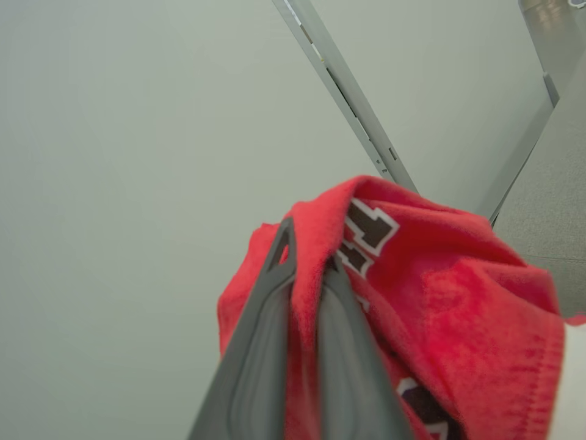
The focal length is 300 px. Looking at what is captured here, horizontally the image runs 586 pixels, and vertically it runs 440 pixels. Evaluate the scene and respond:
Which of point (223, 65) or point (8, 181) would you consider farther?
point (223, 65)

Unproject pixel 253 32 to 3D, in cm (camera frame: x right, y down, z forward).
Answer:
(-7.0, -33.8, 52.7)

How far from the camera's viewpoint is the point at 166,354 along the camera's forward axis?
45.1 centimetres

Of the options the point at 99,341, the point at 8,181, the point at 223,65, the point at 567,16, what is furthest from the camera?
the point at 567,16

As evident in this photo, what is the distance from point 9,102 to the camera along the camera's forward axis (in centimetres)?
34.6

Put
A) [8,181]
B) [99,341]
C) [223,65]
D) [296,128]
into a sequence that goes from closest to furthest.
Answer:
1. [8,181]
2. [99,341]
3. [223,65]
4. [296,128]

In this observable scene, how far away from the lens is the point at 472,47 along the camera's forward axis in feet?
2.815

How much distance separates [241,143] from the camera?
1.688 ft

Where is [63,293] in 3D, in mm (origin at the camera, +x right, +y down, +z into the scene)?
(-296, 95, 382)

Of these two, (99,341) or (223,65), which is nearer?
(99,341)

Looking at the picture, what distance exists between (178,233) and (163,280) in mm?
72

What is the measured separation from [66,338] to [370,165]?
61.7cm

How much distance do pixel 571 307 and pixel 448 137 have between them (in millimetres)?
519

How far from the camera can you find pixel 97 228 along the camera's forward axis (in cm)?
40.2

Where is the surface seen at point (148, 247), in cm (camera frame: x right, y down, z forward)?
(-21.0, 4.1, 43.8)

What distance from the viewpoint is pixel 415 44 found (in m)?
0.739

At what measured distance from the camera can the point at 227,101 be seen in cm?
50.1

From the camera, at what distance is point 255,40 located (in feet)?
1.732

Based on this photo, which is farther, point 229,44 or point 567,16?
point 567,16

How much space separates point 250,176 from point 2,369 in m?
0.417

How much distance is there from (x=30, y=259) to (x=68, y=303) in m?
0.072

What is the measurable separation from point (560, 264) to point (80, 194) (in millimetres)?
669

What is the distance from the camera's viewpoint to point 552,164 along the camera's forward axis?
0.529 meters
